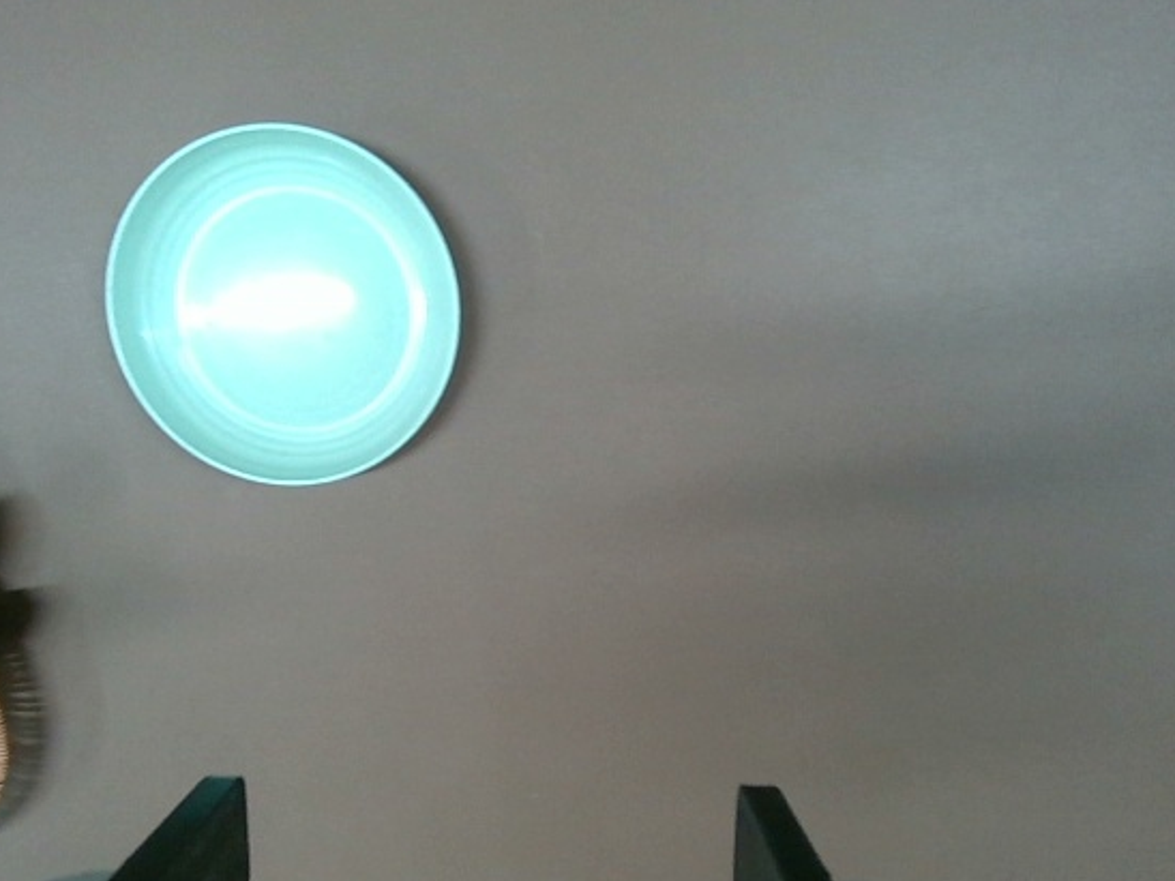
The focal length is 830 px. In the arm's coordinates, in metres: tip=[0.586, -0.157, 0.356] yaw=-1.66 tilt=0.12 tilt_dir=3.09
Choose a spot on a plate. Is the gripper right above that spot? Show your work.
Plate: at (284, 309)
Spot straight below the gripper: (525, 499)
Offset right in the picture ~ -0.138 m
Offset up in the picture ~ 0.118 m
Picture right, in the arm's axes = (cos(yaw), sin(yaw)) = (cos(-1.66), sin(-1.66)) = (-0.089, -0.996)
Picture up, in the arm's axes = (-sin(yaw), cos(yaw)) = (0.996, -0.089)
Move = offset right * picture right + offset up * picture up = -0.138 * (-0.089, -0.996) + 0.118 * (0.996, -0.089) = (0.130, 0.127) m
New position = tip + move = (0.586, -0.157) + (0.130, 0.127) = (0.716, -0.030) m
Length of the move = sqrt(0.130**2 + 0.127**2) = 0.182 m
Lined up (within 0.02 m)? 0.182 >= 0.02, so no
